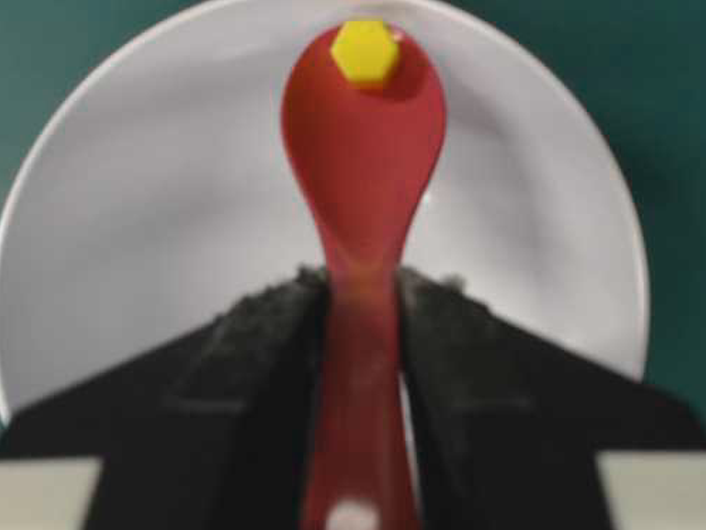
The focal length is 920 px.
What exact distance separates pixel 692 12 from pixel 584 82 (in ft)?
0.132

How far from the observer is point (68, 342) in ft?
0.775

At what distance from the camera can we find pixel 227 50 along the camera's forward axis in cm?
24.1

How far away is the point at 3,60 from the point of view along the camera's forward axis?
0.304m

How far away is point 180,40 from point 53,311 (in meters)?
0.076

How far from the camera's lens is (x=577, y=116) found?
214mm

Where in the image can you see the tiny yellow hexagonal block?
(365, 51)

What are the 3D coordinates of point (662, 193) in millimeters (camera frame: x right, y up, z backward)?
(93, 21, -273)

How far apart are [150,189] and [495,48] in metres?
0.101

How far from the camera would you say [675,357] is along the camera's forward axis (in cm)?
26.5

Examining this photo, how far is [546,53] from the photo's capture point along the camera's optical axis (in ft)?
0.932

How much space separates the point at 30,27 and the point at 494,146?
0.531 feet

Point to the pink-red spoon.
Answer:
(362, 149)

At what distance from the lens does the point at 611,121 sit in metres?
0.279

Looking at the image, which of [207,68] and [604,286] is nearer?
[604,286]

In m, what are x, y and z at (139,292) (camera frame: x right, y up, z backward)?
(-0.059, -0.008, -0.256)

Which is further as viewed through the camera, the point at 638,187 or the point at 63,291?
the point at 638,187

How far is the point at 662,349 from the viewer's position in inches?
10.45
